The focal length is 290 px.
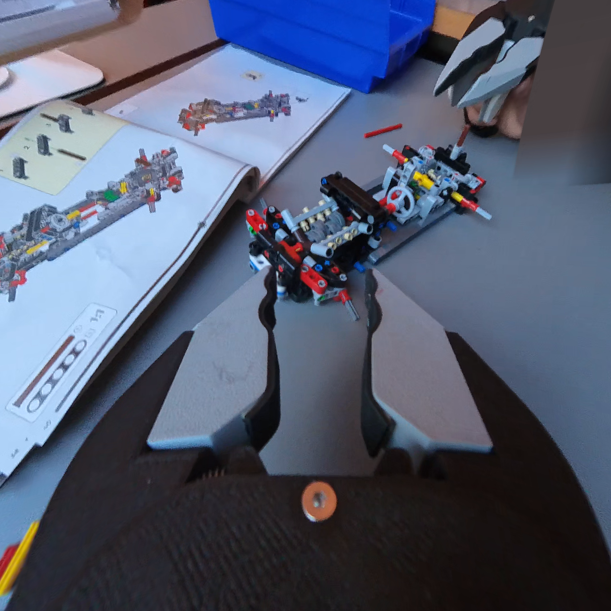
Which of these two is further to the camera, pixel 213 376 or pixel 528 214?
pixel 528 214

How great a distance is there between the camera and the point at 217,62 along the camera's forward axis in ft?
1.294

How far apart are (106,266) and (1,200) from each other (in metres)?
0.107

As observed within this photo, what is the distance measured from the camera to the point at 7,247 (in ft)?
0.669

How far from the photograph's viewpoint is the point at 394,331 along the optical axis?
92 millimetres

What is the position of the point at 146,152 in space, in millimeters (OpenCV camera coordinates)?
(-129, -127, 245)

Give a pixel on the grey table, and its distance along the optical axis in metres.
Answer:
[501,307], 0.225 metres

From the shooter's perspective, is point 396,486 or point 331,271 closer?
point 396,486

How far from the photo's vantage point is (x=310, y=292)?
20.9 centimetres

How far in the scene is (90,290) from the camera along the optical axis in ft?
0.618

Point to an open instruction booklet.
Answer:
(87, 232)

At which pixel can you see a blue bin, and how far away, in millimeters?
(313,13), 358 millimeters

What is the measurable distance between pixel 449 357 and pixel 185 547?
73mm

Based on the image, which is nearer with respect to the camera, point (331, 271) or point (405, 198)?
point (331, 271)

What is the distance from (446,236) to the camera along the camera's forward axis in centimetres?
26.3

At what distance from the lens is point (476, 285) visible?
235mm

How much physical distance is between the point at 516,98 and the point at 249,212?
1.089ft

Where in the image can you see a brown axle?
[463, 136]

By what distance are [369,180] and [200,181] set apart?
0.549 ft

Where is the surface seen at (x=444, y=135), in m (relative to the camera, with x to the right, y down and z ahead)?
(0.180, -0.219, 0.359)

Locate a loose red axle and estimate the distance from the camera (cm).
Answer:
(382,130), 34.5 cm

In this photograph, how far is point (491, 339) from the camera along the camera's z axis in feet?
0.687
